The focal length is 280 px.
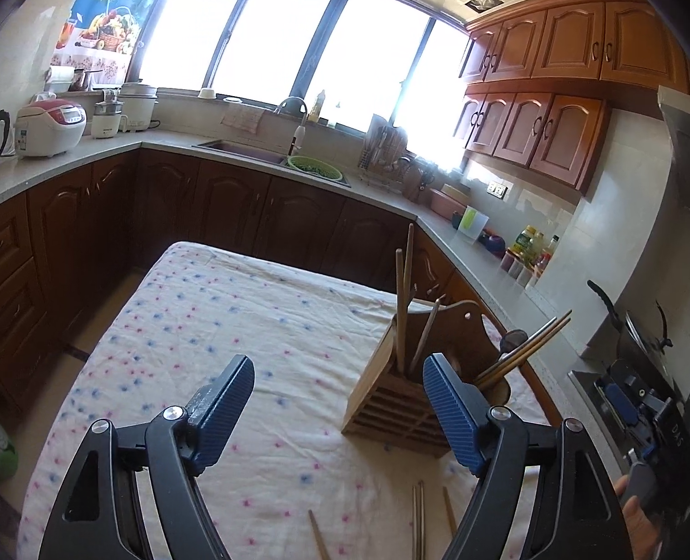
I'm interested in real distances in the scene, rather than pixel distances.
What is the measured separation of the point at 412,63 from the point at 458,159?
31.86 inches

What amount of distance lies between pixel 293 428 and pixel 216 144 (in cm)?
157.6

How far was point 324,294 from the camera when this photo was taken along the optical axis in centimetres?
52.4

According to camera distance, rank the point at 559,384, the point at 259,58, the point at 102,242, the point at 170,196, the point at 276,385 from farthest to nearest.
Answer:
1. the point at 259,58
2. the point at 170,196
3. the point at 102,242
4. the point at 559,384
5. the point at 276,385

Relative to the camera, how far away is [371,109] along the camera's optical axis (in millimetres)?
1675

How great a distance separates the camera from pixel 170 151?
40.15 inches

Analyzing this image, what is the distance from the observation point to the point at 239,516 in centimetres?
16.9

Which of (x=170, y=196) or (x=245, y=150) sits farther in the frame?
(x=245, y=150)

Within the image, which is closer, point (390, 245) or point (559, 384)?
point (559, 384)

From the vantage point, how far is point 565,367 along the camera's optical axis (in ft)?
1.739

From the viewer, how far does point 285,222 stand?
1283 mm

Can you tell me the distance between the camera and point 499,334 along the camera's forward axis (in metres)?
0.656

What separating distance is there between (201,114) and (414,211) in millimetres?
1447

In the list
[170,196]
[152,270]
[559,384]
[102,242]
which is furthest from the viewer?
[170,196]

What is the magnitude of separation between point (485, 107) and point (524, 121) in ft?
1.357

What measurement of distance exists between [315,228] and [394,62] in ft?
4.547

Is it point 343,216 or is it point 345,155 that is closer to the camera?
point 343,216

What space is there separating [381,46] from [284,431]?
2.166 metres

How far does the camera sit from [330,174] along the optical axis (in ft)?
4.540

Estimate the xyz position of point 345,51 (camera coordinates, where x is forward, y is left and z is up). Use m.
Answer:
(1.442, -0.020, 1.560)

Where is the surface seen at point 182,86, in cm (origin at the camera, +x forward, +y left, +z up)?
(138.4, 113.8, 138.9)

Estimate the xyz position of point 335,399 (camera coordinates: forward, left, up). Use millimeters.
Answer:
(335, 12, -153)

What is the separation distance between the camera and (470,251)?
113.4 cm
